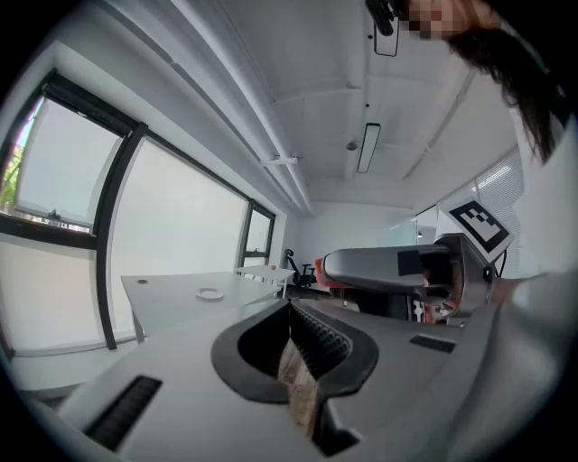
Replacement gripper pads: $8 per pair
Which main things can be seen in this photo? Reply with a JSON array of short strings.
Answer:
["gripper", "white table", "white round object", "windows", "ceiling light", "black-and-white square marker", "person with dark hair"]
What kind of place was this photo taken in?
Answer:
A bright indoor room
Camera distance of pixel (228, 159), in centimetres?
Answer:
Around 121 cm.
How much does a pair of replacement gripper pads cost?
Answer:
$8
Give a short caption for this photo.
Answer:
Gripper in a bright white room
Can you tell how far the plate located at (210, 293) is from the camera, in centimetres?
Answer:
66 cm, roughly.
